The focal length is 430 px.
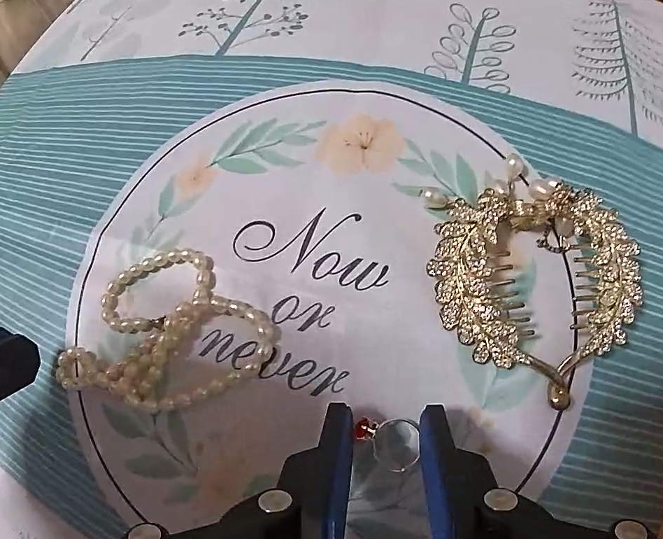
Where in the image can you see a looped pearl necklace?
(169, 324)

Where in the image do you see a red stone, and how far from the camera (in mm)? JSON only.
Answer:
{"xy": [364, 429], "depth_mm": 126}

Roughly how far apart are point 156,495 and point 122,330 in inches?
2.50

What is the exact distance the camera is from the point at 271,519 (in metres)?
0.07

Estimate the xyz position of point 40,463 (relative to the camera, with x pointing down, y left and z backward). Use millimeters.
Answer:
(77, 129, -140)

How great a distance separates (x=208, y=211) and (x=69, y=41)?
252 millimetres

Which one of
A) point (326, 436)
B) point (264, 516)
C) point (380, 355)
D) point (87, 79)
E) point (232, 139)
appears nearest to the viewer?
point (264, 516)

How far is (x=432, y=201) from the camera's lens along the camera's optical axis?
0.15 m

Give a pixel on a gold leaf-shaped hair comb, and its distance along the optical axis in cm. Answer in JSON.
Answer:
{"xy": [532, 282], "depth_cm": 13.4}

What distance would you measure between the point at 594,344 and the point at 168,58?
0.828 ft

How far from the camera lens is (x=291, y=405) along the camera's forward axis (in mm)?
133

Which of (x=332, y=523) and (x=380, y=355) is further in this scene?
(x=380, y=355)

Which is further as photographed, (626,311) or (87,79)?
(87,79)

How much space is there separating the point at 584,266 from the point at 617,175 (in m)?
0.05

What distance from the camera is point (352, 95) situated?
17.8 centimetres

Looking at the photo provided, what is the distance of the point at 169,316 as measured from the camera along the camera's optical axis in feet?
0.49

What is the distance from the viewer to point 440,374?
12.8 centimetres

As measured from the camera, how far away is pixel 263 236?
15.8 cm

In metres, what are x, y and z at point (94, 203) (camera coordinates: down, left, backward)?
(-0.034, 0.115, -0.183)

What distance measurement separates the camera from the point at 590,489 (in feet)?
0.34
